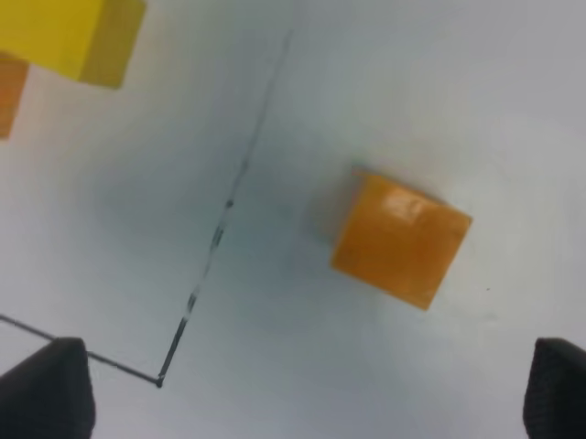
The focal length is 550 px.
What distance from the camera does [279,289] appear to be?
249 millimetres

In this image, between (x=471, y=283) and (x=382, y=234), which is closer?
(x=382, y=234)

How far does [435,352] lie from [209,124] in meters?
0.140

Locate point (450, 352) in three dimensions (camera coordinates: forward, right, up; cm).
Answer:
(24.5, 6.7, -5.7)

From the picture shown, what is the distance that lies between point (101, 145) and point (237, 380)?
0.122 meters

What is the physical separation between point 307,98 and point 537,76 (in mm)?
92

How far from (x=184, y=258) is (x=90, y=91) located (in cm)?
8.3

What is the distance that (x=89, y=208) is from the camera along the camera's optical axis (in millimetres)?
251

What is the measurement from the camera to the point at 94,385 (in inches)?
10.47

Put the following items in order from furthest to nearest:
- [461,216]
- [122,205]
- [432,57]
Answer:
1. [122,205]
2. [432,57]
3. [461,216]

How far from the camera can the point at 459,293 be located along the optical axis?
9.48 inches

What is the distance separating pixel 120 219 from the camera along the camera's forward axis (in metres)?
0.250

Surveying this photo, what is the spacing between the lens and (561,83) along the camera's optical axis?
22.4 cm

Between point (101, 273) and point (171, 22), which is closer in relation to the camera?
point (171, 22)

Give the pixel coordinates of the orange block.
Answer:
[400,240]

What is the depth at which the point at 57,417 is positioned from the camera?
11.1 centimetres

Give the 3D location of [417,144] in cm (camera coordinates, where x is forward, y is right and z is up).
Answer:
(23.2, 5.0, 3.3)

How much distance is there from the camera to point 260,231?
0.245 metres
